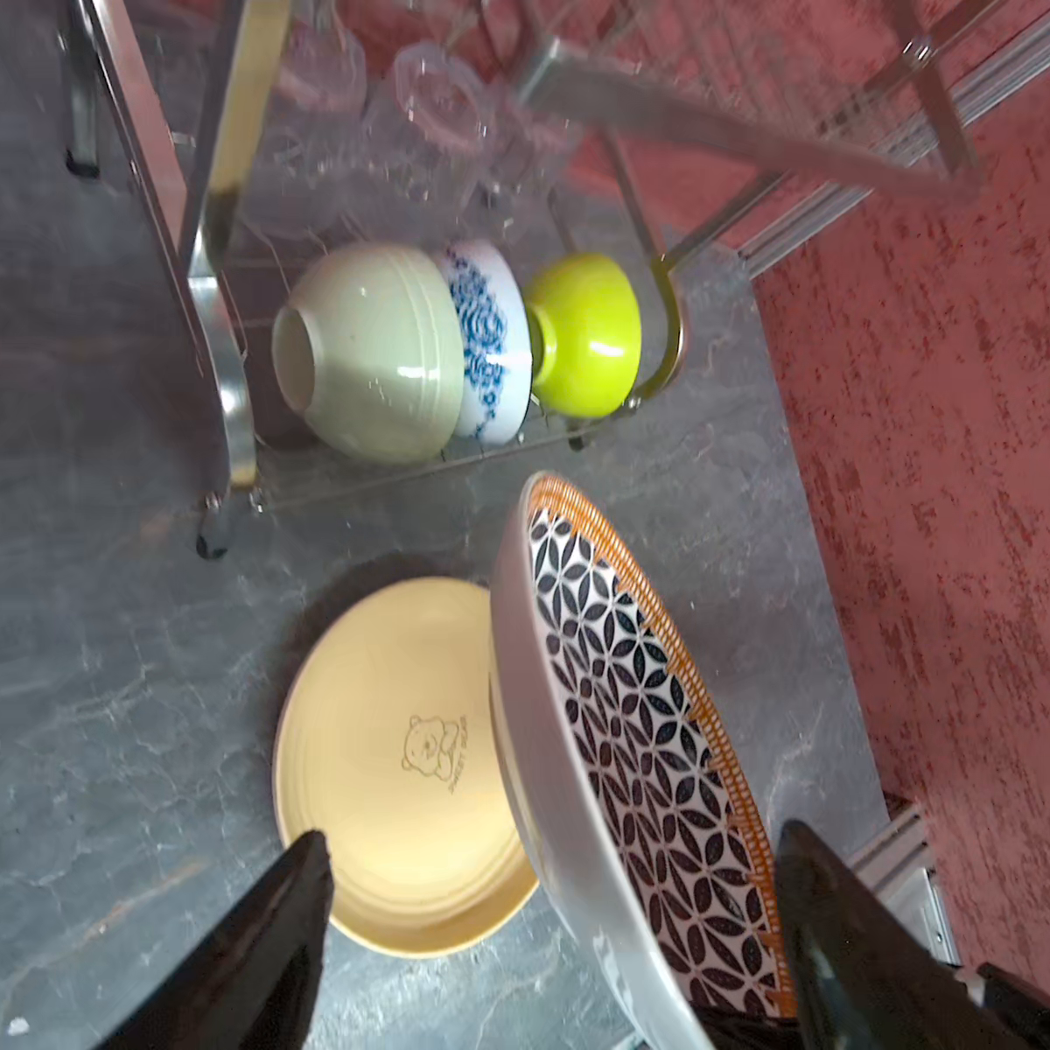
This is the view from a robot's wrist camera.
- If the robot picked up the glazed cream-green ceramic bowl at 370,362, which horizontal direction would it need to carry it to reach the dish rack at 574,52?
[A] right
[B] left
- [A]
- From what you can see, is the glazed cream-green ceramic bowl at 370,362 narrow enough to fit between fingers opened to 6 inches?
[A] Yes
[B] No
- [A]
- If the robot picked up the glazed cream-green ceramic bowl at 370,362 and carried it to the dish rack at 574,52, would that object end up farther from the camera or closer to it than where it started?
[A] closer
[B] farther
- [A]
